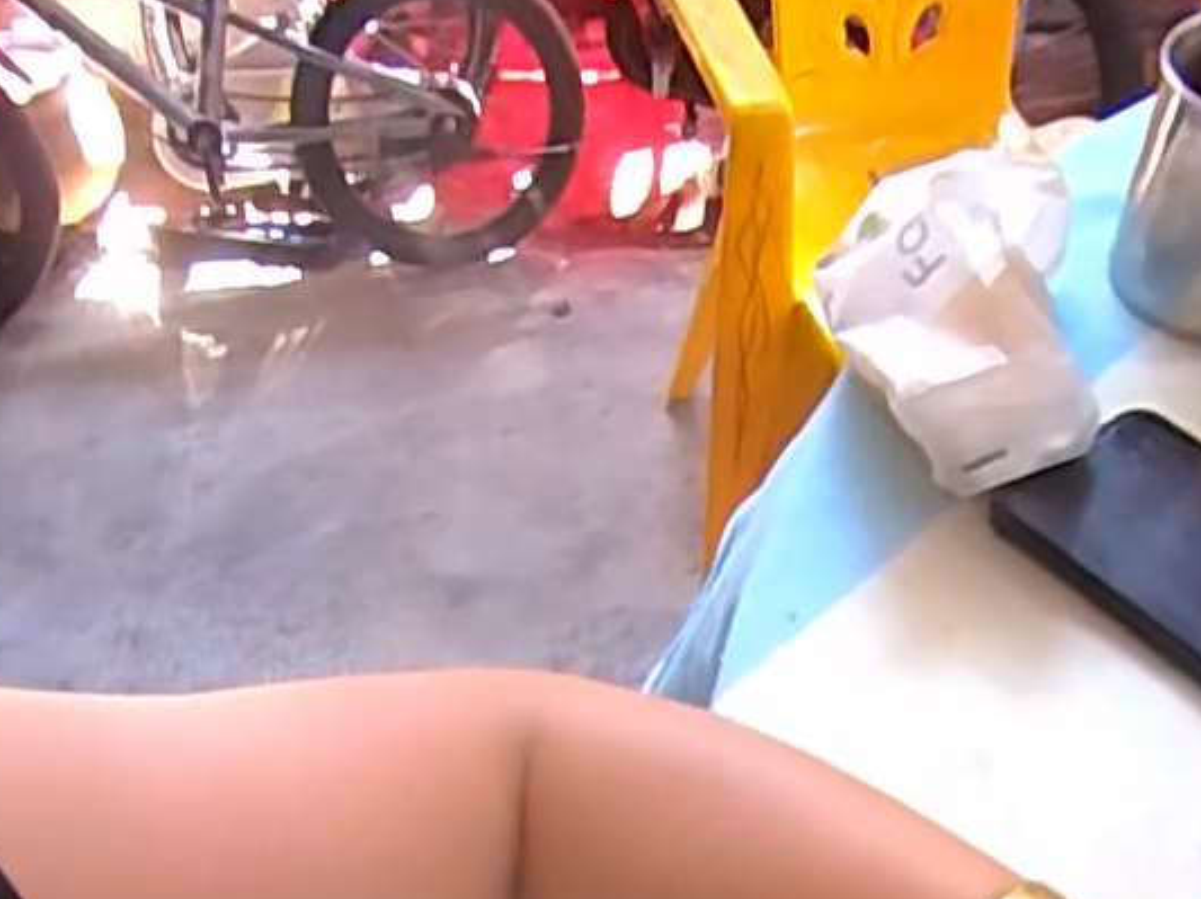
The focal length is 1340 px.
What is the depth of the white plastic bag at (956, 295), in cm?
46.7
